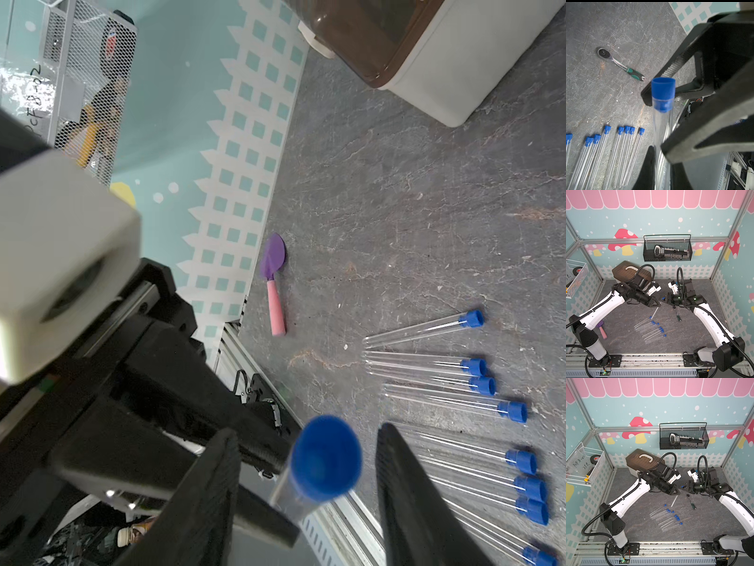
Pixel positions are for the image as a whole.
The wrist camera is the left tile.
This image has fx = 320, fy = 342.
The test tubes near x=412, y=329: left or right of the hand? For the test tubes near x=412, y=329, it's right.
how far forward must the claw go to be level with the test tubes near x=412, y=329 Approximately 25.4 cm.
